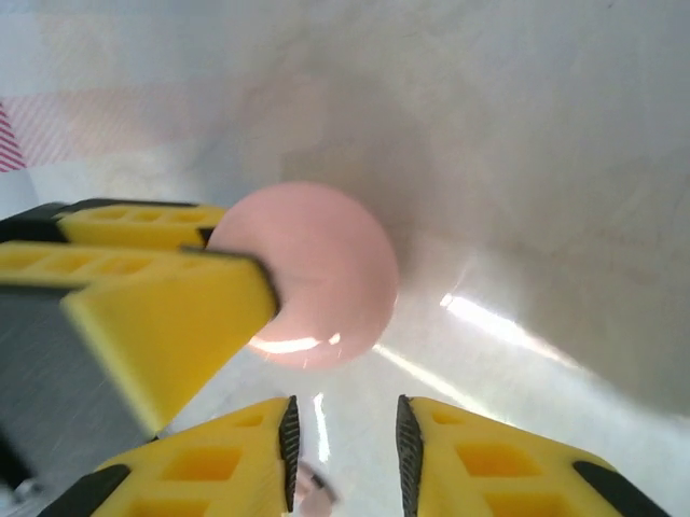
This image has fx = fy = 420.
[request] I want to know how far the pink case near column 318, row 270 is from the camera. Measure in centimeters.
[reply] Maybe 9.5 cm.
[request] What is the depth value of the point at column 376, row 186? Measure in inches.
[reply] It's roughly 4.4 in from the lens.
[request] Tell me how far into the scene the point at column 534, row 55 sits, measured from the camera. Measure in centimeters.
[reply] Depth: 7.4 cm.
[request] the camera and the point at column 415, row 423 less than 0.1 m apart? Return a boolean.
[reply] true
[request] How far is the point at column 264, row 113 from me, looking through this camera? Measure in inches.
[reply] About 5.3 in from the camera.
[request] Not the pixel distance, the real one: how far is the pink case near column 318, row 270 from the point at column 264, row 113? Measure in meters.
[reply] It comes to 0.066 m.
